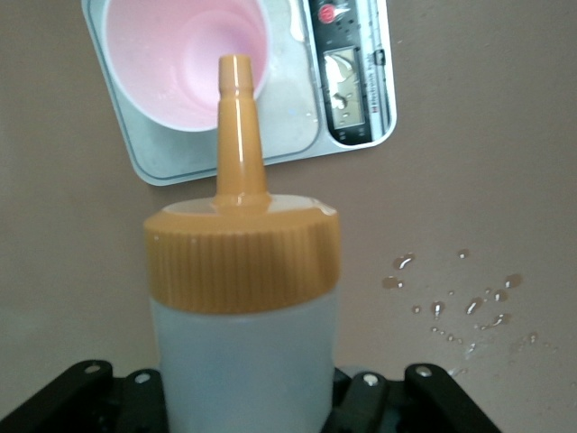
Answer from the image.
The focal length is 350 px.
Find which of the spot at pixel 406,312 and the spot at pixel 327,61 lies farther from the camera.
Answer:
spot at pixel 406,312
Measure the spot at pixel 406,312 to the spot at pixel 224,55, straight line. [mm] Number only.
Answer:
269
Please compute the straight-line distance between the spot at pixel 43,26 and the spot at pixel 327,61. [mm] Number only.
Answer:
223
